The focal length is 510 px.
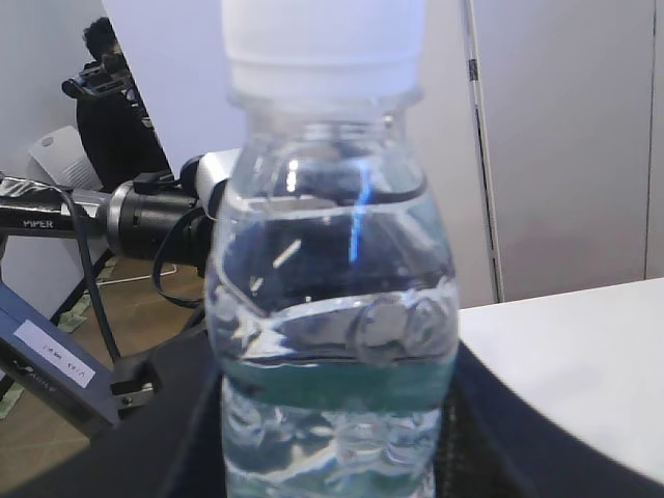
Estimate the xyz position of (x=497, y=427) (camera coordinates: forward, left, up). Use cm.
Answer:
(7.4, -2.4, -2.9)

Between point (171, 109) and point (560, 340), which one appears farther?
point (171, 109)

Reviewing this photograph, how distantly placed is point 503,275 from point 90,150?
1892 millimetres

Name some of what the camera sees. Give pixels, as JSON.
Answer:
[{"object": "water bottle", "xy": [332, 260]}]

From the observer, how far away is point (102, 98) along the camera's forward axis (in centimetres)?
217.7

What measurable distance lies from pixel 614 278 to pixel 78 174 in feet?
7.57

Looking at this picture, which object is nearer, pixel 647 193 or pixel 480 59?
pixel 480 59

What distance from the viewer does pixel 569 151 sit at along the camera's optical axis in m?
1.07

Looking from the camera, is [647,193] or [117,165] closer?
[647,193]

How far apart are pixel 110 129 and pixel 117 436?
2.42m

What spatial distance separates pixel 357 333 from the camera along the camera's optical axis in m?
0.07

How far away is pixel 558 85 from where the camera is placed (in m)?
1.01

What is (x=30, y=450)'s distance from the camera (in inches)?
69.16

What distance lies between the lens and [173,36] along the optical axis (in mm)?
1038

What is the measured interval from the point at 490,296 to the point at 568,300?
473 mm

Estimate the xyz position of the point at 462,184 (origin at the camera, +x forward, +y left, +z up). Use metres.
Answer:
(1.106, -0.278, 0.095)

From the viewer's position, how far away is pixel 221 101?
1103 millimetres

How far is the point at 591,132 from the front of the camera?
1.05 m
